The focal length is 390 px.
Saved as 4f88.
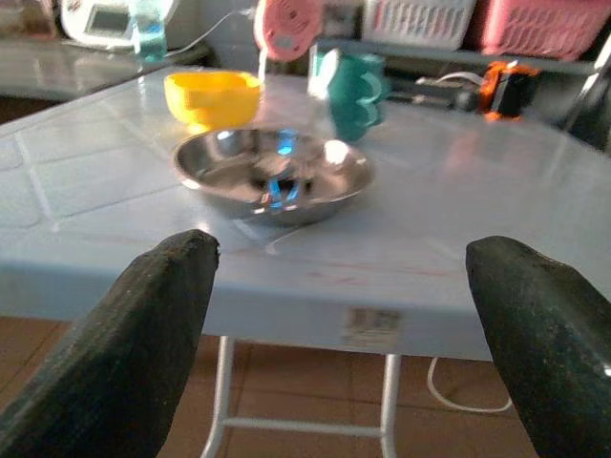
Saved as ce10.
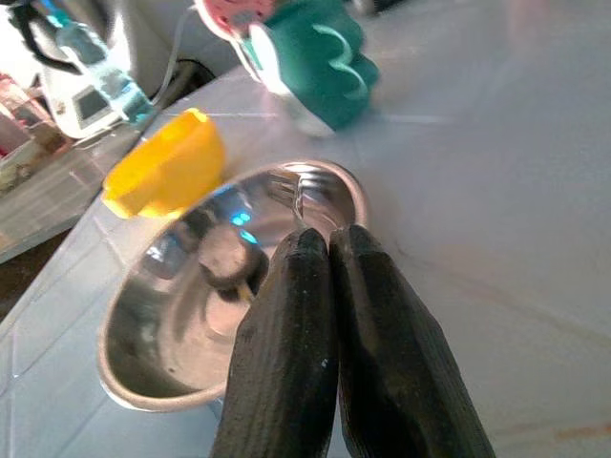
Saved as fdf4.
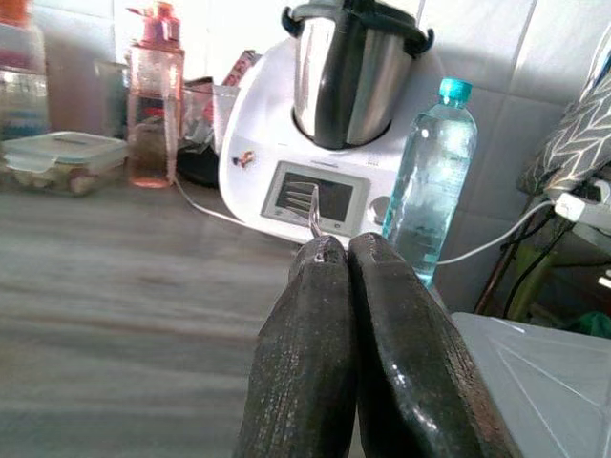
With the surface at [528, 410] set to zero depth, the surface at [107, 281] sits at 4.7 centimeters.
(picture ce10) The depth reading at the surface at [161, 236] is 25.2 centimeters.
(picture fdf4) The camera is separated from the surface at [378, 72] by 49.3 centimeters.
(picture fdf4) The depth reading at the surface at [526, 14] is 66.8 centimeters.
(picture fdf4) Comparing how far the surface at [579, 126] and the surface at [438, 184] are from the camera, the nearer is the surface at [438, 184].
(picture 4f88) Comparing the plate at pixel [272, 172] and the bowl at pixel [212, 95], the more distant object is the bowl.
